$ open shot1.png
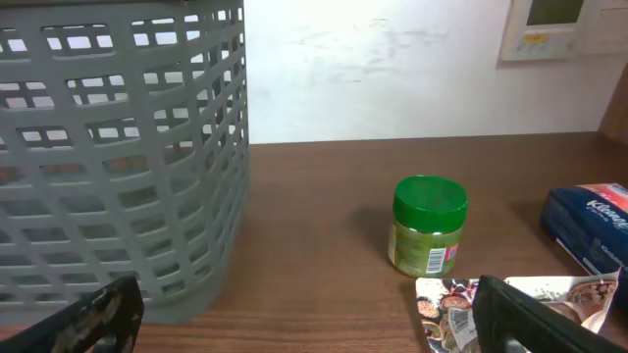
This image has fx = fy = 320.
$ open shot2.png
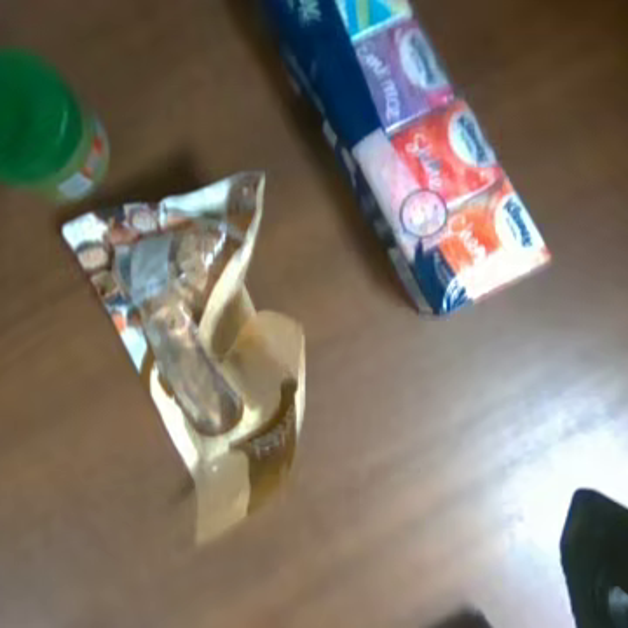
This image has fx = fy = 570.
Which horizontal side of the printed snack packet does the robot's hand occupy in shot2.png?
right

